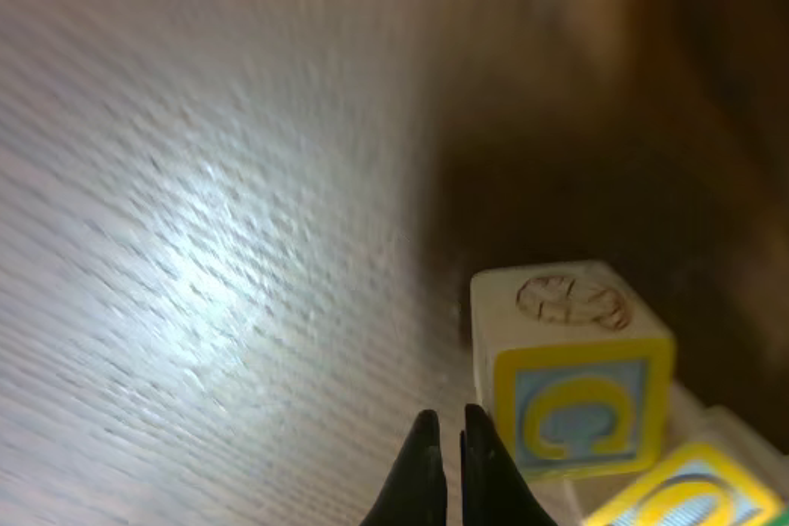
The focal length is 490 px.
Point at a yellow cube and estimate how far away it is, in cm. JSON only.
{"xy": [572, 340], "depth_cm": 8.4}
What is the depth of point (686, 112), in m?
0.095
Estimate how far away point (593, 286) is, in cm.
9.8
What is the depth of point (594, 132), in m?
0.096
